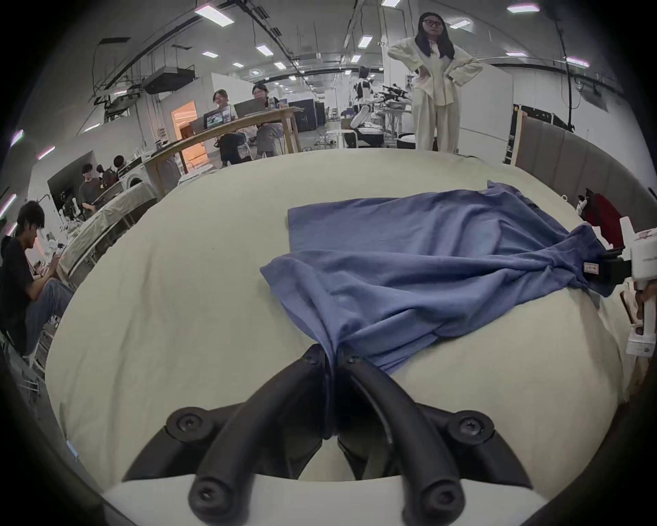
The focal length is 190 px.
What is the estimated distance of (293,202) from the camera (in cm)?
38.9

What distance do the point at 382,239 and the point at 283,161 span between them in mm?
644

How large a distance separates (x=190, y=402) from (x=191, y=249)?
0.27 m

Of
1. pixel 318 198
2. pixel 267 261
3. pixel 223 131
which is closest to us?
pixel 267 261

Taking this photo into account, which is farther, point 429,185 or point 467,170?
point 467,170

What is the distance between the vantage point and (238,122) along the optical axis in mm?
1213

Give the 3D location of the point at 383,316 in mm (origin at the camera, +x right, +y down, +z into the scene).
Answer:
(44, 43, 150)

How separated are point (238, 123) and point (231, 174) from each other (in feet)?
3.34

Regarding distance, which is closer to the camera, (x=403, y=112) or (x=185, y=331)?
(x=185, y=331)

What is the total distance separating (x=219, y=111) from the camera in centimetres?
128.9

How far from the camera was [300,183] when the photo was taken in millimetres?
479

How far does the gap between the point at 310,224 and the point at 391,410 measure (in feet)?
0.92

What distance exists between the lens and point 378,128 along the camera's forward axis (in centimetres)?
287.5

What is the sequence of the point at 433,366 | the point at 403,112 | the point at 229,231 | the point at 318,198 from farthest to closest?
1. the point at 403,112
2. the point at 318,198
3. the point at 229,231
4. the point at 433,366

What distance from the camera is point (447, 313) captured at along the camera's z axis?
146 millimetres

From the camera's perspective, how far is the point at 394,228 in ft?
0.84

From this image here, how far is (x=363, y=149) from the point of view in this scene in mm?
771

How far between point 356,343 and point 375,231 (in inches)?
6.43

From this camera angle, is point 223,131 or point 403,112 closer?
point 223,131

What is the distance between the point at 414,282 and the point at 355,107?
12.513ft

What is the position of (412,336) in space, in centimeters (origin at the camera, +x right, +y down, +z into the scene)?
(6.9, 6.0, 14.4)

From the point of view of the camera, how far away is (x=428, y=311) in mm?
147

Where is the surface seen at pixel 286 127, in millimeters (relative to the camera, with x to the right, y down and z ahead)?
(-352, -1131, 1337)
